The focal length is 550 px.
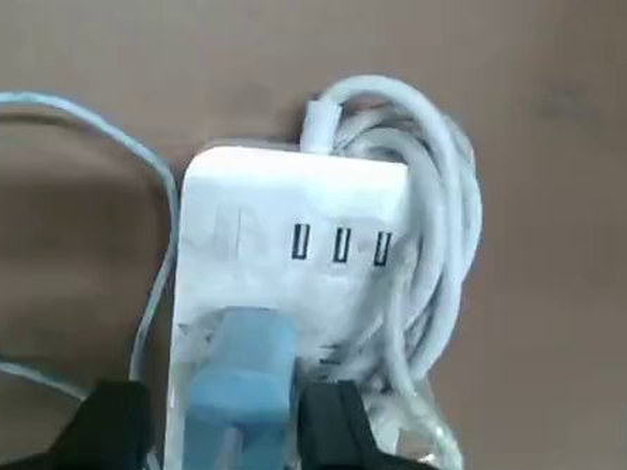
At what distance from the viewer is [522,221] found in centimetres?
25.6

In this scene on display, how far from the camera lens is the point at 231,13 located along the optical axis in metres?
0.187

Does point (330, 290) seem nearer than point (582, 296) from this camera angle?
Yes

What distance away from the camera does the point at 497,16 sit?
0.224 meters

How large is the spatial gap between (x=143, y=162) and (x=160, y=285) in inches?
1.84

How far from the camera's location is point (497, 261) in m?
0.257

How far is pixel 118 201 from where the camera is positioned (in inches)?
7.51

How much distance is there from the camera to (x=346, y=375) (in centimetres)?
18.5

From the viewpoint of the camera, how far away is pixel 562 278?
0.898ft

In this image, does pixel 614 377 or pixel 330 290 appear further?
pixel 614 377

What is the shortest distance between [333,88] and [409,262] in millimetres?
63

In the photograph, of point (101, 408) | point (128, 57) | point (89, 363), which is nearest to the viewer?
point (101, 408)

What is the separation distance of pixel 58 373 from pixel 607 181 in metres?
0.255

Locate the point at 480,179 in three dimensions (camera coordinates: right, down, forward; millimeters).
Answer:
(71, -24, 242)

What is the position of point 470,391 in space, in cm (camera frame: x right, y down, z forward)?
(7.6, 7.6, 27.4)

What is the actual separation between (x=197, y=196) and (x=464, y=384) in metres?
0.169

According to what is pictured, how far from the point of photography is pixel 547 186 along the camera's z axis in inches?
10.06

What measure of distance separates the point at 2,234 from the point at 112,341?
0.057 m

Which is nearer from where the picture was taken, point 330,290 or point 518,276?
point 330,290

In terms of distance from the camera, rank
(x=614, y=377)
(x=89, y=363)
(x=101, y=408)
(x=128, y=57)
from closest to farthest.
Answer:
(x=101, y=408)
(x=128, y=57)
(x=89, y=363)
(x=614, y=377)

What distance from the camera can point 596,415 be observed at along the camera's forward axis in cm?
31.0

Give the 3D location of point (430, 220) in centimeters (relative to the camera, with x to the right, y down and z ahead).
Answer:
(3.6, -0.5, 17.4)

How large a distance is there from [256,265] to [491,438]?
0.178 m
